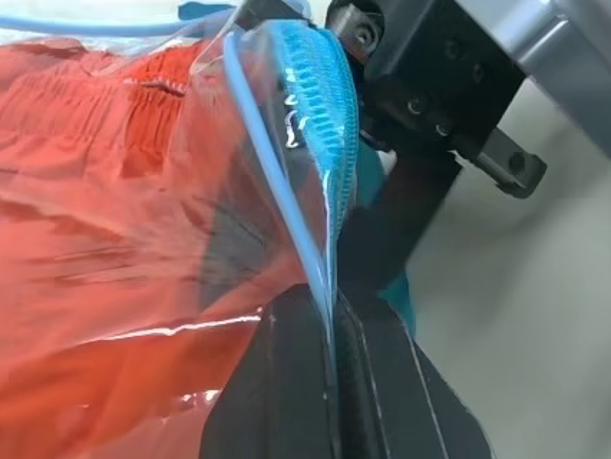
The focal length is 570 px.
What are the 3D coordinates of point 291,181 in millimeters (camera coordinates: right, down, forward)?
(-3, -9, 102)

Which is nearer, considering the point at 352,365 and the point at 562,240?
the point at 352,365

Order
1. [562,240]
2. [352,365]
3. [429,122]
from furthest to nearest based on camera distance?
[562,240], [429,122], [352,365]

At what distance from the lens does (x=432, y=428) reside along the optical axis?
0.062m

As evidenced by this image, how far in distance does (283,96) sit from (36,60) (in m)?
0.143

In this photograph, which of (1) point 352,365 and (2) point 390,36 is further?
(2) point 390,36

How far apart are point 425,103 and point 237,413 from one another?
0.344ft

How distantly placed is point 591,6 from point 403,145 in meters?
0.063

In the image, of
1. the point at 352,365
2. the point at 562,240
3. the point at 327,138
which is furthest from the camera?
the point at 562,240

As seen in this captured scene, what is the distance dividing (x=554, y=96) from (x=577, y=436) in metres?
0.113

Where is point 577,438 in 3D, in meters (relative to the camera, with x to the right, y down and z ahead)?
(0.082, 0.063, 0.169)

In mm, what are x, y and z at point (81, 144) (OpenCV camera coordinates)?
(-68, -26, 170)

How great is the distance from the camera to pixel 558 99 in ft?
0.356

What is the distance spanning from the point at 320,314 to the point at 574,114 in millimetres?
67

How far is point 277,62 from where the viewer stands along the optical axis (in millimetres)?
116

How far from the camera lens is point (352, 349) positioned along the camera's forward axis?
72 millimetres

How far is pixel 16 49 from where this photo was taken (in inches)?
8.53

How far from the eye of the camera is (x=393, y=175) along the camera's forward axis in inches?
6.16

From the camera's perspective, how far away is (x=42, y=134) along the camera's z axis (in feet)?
0.582

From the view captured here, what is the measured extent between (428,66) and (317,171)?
5.7cm

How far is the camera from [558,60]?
0.342ft

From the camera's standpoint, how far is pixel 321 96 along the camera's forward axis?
108 mm

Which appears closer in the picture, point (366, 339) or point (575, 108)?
point (366, 339)
